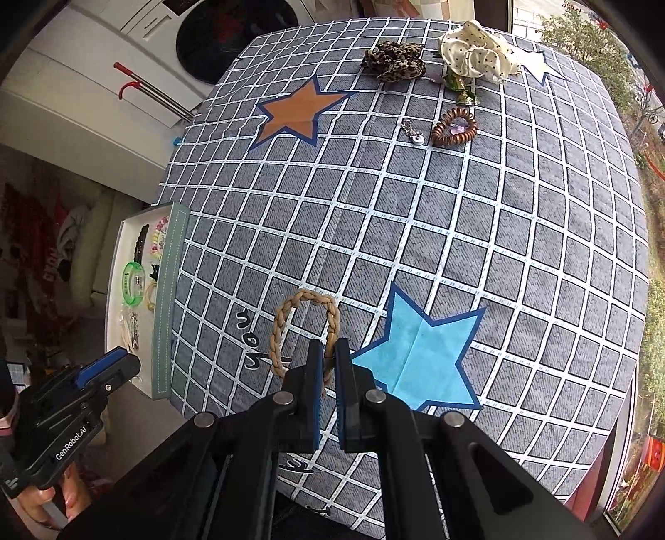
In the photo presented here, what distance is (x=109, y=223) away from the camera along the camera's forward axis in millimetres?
965

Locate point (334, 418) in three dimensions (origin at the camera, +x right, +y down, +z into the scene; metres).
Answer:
(0.008, 0.130, 0.223)

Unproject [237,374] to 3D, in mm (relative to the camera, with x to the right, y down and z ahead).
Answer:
(-101, 104, 270)

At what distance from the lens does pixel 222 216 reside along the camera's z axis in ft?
1.03

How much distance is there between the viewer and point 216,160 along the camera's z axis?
340 mm

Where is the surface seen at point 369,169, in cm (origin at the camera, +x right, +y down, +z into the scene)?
(4.6, -11.8, 24.4)

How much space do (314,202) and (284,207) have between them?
0.04 metres

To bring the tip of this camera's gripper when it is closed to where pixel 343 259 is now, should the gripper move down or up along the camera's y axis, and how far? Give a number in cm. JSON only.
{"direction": "up", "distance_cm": 5.9}

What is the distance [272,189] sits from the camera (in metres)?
0.29

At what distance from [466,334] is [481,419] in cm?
8.3

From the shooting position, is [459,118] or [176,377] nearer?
[459,118]

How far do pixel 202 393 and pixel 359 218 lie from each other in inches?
11.44

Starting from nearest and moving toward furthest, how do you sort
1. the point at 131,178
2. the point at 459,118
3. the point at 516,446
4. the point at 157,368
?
1. the point at 516,446
2. the point at 459,118
3. the point at 157,368
4. the point at 131,178

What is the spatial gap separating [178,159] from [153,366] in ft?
1.20

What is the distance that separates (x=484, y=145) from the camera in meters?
0.20

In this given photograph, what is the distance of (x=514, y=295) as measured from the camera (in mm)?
179

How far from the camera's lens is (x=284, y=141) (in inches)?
11.64

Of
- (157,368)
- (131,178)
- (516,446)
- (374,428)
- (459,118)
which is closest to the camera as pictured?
(374,428)

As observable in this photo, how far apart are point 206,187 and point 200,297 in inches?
6.57

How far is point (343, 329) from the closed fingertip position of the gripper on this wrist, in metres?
0.11

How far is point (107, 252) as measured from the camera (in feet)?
3.13

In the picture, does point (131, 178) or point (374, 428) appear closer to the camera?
point (374, 428)

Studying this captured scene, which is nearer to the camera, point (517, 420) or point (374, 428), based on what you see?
point (374, 428)

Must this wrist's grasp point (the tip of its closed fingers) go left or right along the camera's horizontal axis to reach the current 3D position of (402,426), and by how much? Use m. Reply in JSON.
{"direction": "right", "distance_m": 0.019}

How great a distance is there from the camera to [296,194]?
0.901 ft

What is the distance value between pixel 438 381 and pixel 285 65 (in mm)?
527

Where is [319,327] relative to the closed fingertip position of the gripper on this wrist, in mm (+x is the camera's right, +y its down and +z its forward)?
(-7, 6, 113)
